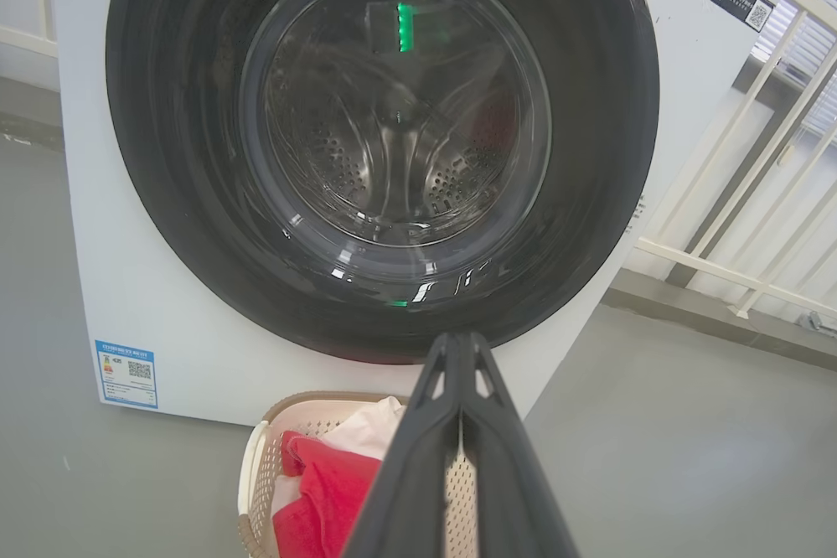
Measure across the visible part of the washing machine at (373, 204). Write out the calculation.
True span: about 61.7 cm
Edge pixels: (71, 204), (654, 204)
Apparent span = 654 - 71 = 583 px
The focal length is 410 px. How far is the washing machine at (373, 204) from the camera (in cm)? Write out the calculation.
Depth = focal length * true span / apparent span = 410 * 61.7 / 583 = 43.4 cm
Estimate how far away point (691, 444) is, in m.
1.06
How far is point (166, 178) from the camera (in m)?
0.38
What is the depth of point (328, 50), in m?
0.38
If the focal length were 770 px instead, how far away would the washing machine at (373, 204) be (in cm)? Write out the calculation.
Depth = focal length * true span / apparent span = 770 * 61.7 / 583 = 81.5 cm
